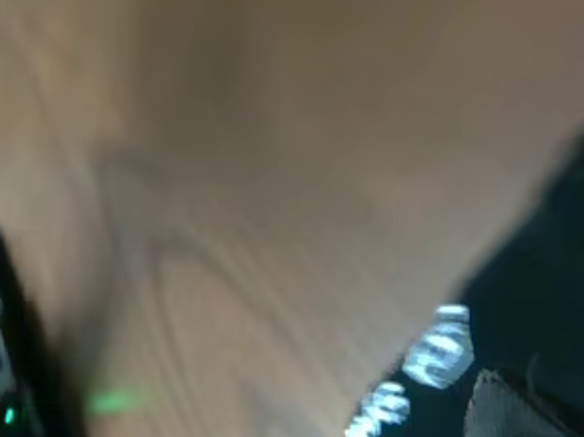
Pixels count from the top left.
> Work out how far point 566,3 is from the camera's viewpoint. Answer in centimeters. Format: JSON
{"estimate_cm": 19.0}
> Guess how far point 542,175 is from the lens. Answer in centimeters. Format: JSON
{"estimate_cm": 19.6}
> Is point 95,121 nearer the camera than point 294,61, or is it the reverse? Format: JSON
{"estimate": "point 294,61"}
> How much distance separates the camera from point 209,201 (centimeters)? Format: JSON
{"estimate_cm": 31.4}
> I'd like the distance from the camera to point 131,327. Answer in centimeters. Format: JSON
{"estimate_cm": 37.2}
> How far are point 542,175 and point 566,3 from each other (centimeters)? Format: JSON
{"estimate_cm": 4.7}
